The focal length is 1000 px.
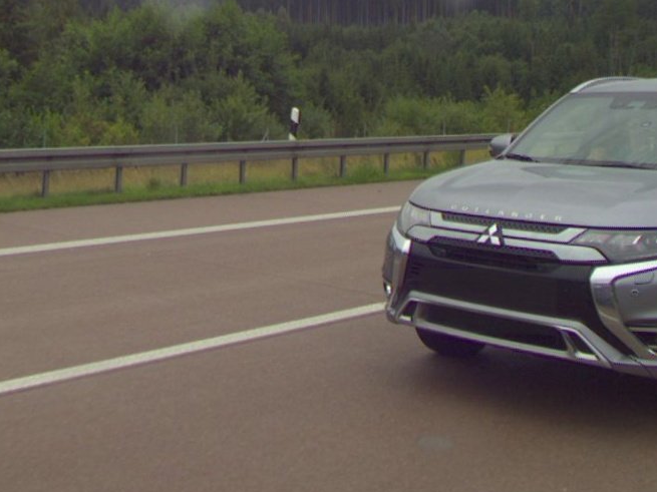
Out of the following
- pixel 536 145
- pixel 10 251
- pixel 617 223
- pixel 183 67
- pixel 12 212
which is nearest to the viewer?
pixel 617 223

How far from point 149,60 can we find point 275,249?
1214 inches

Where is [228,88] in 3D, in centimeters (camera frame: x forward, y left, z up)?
(3731, 377, 568)

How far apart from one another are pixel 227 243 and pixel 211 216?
219 centimetres

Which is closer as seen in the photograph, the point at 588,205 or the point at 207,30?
the point at 588,205

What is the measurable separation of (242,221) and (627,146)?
218 inches

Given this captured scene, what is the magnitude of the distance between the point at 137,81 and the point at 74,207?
2701cm

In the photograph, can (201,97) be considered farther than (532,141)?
Yes

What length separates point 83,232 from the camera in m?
10.3

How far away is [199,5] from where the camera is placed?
46.1 metres

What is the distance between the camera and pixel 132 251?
932 cm

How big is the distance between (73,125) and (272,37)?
14982 mm

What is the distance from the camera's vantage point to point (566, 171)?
5567 mm

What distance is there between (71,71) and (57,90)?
1.56 metres

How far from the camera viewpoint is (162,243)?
32.4ft

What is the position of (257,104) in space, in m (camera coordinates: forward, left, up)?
(38.22, 2.75, 5.19)

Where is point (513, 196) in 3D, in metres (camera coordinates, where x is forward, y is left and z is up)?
(5.42, -0.93, 0.26)

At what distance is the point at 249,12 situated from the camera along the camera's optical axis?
43716mm

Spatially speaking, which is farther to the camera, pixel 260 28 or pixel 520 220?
pixel 260 28

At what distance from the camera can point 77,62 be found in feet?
129

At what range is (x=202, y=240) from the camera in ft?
33.6

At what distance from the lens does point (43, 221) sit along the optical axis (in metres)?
11.2

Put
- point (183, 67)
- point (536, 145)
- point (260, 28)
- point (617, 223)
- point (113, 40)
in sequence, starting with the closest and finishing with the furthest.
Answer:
point (617, 223) → point (536, 145) → point (113, 40) → point (183, 67) → point (260, 28)
